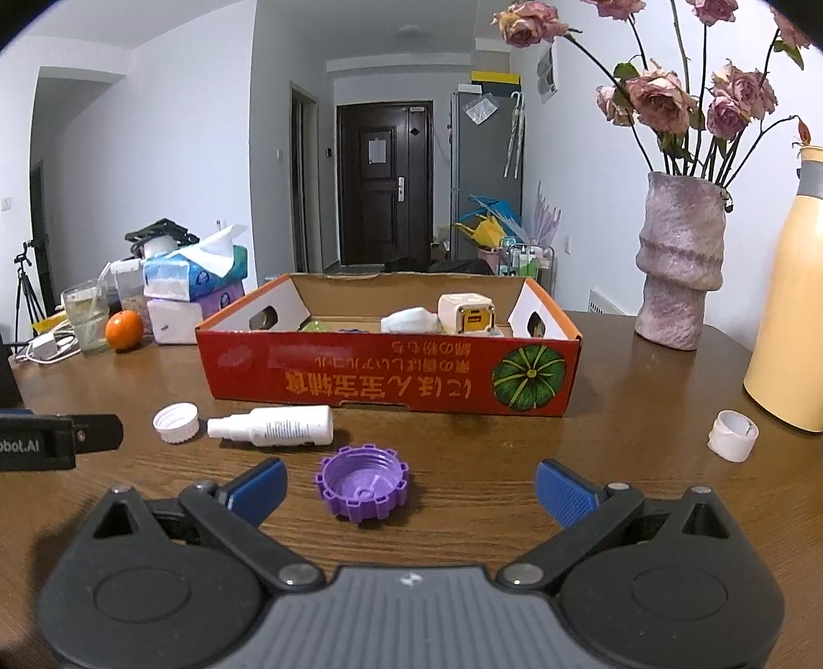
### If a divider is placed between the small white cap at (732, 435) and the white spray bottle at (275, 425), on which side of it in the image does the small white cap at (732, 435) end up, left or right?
Right

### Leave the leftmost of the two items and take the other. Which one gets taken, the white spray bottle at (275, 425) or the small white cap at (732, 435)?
The small white cap

